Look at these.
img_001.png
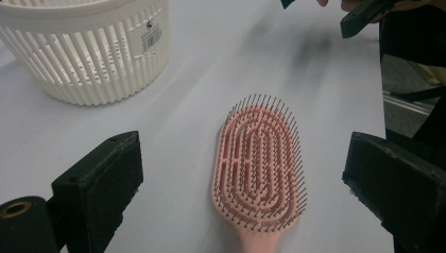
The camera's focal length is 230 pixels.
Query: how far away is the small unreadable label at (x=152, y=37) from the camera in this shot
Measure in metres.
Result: 0.220 meters
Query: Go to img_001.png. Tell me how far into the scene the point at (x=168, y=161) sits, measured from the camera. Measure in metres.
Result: 0.205 meters
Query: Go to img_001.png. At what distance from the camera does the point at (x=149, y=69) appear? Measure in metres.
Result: 0.241 meters
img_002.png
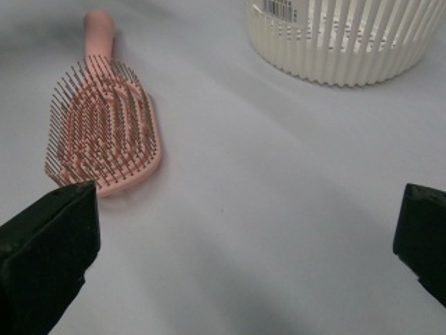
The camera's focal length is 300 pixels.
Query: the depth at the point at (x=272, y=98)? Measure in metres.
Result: 0.229 meters
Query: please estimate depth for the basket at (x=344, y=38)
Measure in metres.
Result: 0.196 meters
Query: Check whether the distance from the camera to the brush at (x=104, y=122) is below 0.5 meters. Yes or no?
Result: yes
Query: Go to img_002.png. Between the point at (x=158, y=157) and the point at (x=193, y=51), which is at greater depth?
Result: the point at (x=193, y=51)
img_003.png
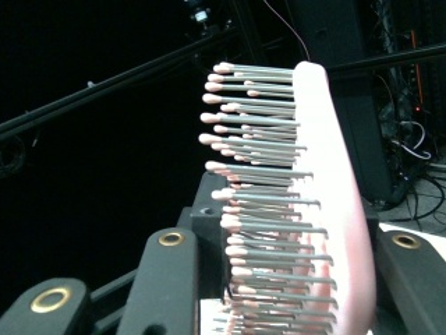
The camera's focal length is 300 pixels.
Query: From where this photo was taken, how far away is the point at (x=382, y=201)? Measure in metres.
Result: 1.325 meters
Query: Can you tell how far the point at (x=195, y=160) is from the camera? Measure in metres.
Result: 1.216 meters
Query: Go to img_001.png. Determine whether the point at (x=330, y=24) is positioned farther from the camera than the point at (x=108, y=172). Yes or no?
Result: yes
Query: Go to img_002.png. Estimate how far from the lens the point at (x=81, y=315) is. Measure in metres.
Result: 0.152 meters
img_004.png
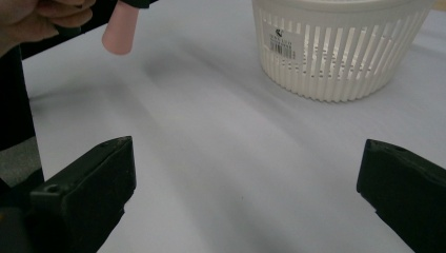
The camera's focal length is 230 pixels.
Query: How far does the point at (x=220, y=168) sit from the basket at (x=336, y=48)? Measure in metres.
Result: 0.143 meters
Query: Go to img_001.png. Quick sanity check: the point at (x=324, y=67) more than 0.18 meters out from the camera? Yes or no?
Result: yes
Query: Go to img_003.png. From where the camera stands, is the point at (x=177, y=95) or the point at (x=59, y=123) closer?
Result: the point at (x=59, y=123)
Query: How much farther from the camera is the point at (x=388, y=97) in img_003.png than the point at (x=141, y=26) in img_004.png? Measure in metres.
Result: 0.882 meters
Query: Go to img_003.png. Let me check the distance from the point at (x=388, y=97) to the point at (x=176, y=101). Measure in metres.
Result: 0.937 meters
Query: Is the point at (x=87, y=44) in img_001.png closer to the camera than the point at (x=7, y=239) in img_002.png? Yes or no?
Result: no
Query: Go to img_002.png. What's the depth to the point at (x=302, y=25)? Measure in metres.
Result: 0.200 meters
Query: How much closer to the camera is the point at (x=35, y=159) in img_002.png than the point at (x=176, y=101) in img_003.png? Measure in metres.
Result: 0.911 meters
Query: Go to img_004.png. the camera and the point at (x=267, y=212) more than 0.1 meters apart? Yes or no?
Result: yes
